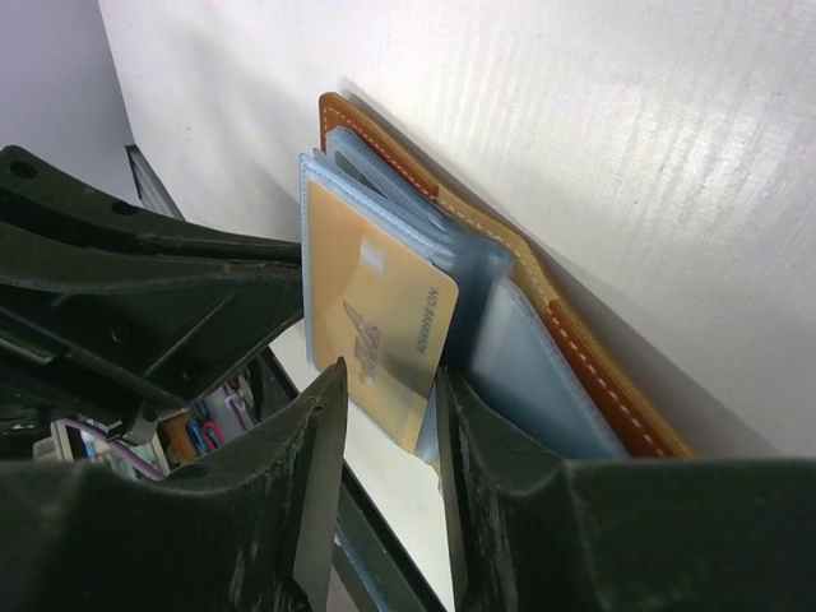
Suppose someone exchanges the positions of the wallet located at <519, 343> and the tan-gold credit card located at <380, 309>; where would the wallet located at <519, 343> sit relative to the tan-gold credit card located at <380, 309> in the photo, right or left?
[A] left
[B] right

[A] left

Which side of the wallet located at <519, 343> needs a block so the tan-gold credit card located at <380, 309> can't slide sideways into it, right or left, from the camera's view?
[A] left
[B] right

[A] left

